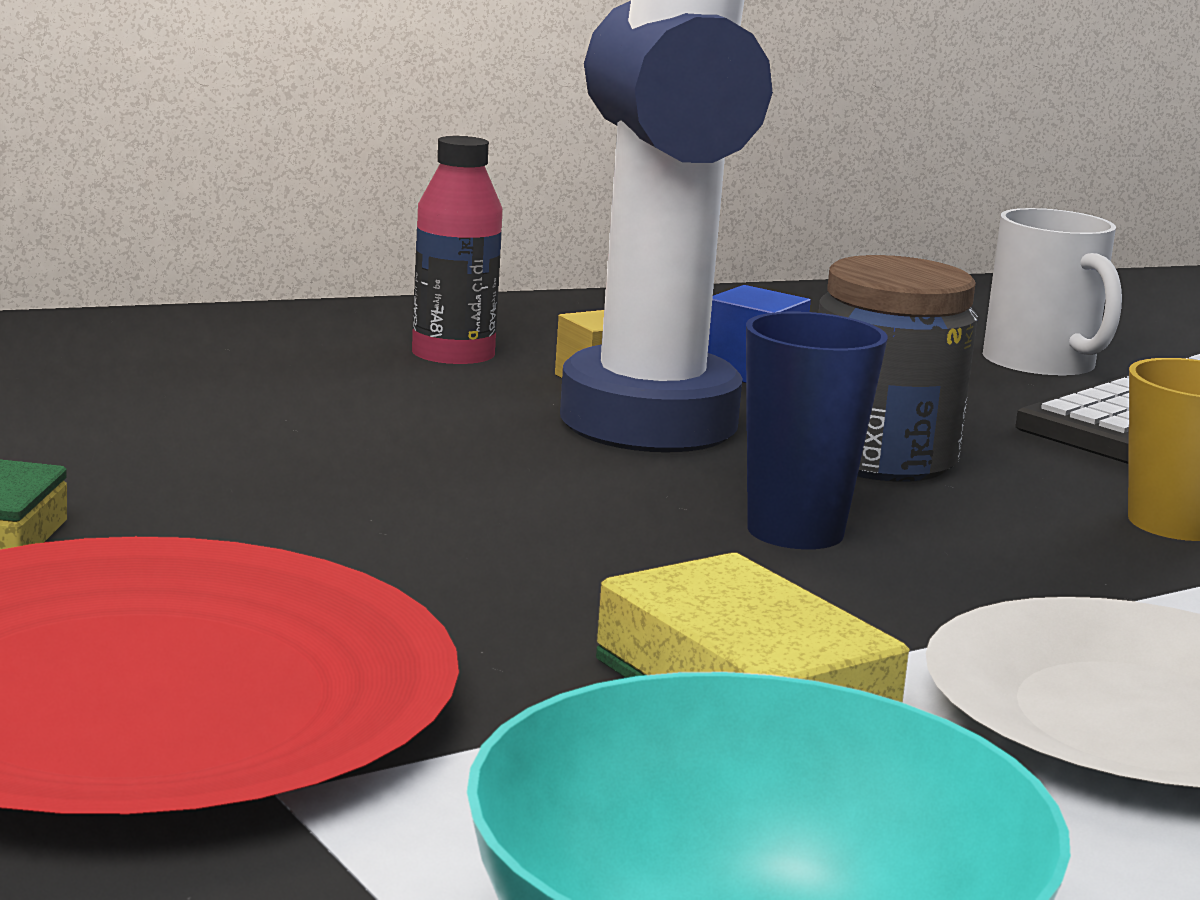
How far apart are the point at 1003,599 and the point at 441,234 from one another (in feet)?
1.433

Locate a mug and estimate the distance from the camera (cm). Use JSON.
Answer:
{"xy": [1052, 292], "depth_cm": 131.1}

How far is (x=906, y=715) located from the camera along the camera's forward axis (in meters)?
0.687

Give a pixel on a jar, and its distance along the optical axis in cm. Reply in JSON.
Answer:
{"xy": [912, 358], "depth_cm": 108.3}

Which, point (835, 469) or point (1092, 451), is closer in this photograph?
point (835, 469)

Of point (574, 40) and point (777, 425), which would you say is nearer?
point (777, 425)

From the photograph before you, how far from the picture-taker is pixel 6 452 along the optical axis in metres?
1.058

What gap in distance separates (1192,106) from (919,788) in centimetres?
105.9

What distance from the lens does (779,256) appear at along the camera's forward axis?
150.9cm

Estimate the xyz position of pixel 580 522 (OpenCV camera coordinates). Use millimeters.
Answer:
(-9, 35, 1020)

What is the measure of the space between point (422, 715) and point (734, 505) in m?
0.327

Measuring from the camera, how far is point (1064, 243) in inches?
51.21

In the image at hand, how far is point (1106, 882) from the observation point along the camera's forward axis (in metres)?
0.721

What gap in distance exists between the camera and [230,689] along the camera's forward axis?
807 millimetres

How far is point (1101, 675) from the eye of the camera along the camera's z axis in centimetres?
87.7

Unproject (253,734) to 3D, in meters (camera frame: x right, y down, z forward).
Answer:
(-0.127, 0.105, 0.773)

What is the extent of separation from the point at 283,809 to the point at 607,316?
470 millimetres

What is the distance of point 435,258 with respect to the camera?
48.94 inches

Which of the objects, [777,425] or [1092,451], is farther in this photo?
[1092,451]
